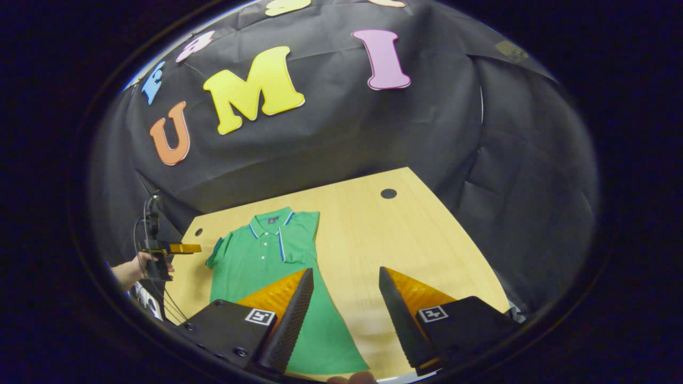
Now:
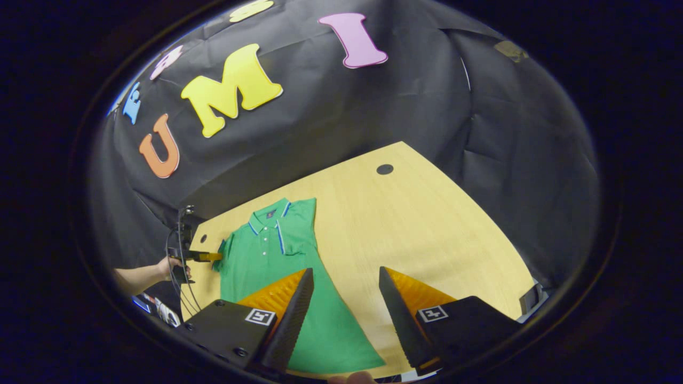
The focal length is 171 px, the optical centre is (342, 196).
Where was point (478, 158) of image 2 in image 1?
[477, 190]
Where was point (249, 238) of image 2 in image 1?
[249, 240]
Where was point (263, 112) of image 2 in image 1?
[281, 120]
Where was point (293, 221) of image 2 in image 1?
[295, 230]
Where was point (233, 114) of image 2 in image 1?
[252, 116]
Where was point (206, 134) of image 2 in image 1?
[221, 131]
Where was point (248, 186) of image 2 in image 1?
[253, 189]
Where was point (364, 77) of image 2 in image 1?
[385, 99]
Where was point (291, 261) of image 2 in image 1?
[289, 269]
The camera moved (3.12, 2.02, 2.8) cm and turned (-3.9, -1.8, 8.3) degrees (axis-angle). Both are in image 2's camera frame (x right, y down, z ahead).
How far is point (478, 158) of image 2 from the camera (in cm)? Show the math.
In image 1: (477, 190)
Lens distortion: too large to triangulate
Estimated depth ~ 55.7 cm
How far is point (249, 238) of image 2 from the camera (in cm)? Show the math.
In image 1: (249, 240)
Lens distortion: too large to triangulate
Estimated depth ~ 47.0 cm
